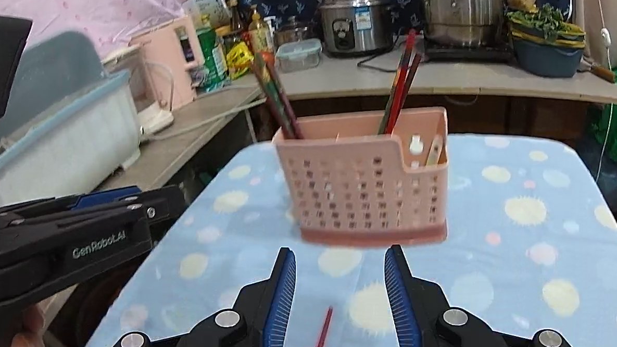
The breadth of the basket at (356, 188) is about 6.9 inches.
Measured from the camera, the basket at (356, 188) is 13.5 inches away.
